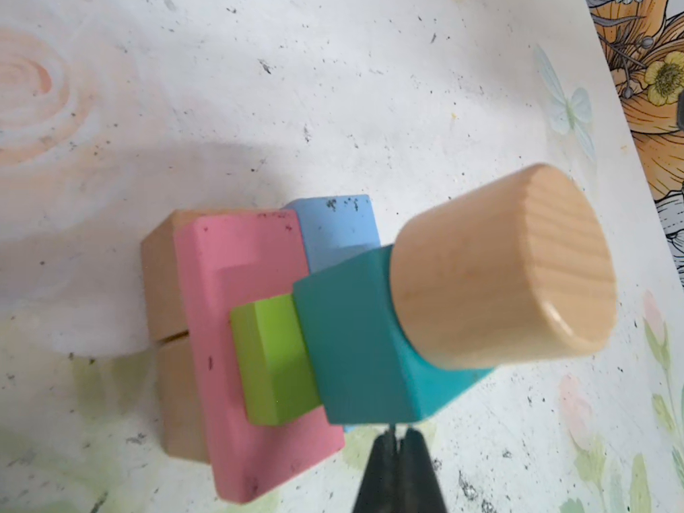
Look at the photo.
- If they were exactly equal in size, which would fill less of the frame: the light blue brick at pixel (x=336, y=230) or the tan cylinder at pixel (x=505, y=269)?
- the light blue brick
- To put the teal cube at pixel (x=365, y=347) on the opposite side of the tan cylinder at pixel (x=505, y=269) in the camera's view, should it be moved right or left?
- right
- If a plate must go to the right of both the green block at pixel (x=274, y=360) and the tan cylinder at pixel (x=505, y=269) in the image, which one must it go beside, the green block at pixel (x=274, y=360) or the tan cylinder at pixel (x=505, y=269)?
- the tan cylinder
